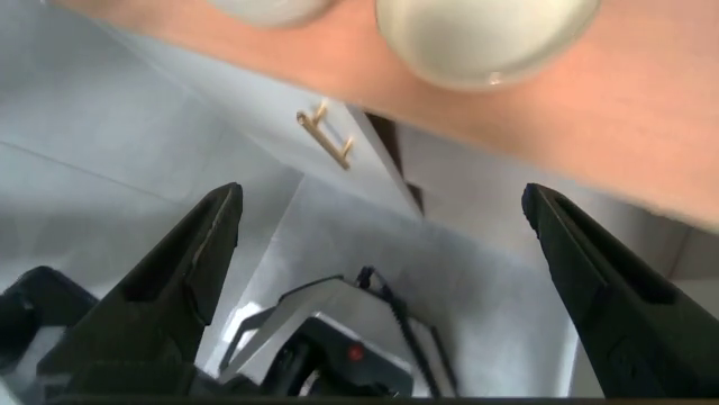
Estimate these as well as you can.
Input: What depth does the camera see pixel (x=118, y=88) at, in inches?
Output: 20.9 inches
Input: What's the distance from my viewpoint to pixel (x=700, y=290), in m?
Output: 0.390 meters
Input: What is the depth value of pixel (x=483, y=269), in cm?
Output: 91.8 centimeters
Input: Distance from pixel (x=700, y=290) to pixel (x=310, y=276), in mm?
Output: 860 millimeters
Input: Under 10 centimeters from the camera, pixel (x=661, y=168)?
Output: no
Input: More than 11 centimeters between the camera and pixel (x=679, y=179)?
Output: yes
